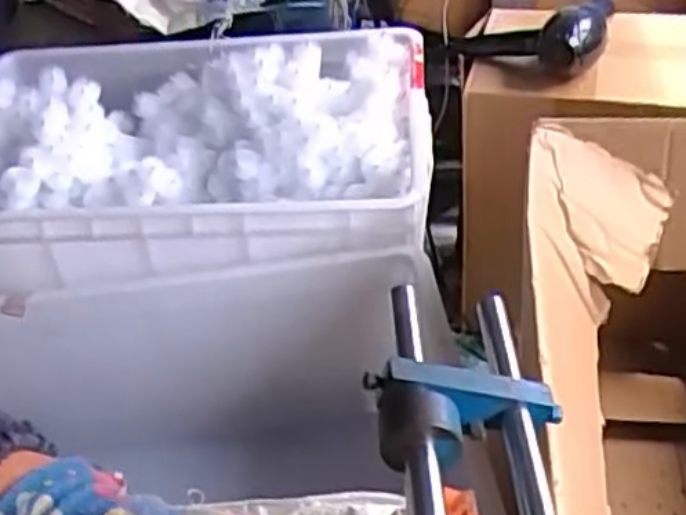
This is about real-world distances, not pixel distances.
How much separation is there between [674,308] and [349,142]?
15.78 inches

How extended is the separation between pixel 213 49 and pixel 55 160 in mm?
311

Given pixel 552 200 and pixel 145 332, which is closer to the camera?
pixel 552 200

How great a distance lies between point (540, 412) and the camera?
448 mm

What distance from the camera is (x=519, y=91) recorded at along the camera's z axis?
4.052 feet

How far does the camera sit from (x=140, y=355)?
3.405ft

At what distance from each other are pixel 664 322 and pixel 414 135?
353mm

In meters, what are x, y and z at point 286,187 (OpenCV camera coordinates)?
(-0.065, -0.081, 1.016)

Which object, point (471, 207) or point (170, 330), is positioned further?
point (471, 207)

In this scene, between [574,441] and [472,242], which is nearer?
[574,441]

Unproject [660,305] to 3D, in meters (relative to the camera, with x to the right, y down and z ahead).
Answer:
(0.346, 0.053, 0.986)

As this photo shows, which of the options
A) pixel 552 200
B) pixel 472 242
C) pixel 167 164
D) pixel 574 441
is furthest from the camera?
pixel 472 242

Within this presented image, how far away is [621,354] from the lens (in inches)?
41.72

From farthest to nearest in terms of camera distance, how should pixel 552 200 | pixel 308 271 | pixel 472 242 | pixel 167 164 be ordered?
pixel 472 242 → pixel 167 164 → pixel 308 271 → pixel 552 200

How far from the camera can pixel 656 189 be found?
886 millimetres

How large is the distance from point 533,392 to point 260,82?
27.69 inches

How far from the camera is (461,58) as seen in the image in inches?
52.10

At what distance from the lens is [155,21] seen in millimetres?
1290

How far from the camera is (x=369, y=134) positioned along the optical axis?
101.7 cm

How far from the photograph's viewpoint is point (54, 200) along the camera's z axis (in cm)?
103.7

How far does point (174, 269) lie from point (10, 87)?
0.332 metres

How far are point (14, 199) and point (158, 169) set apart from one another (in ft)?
0.536

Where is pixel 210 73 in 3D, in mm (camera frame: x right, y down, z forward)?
(-166, -230, 1104)
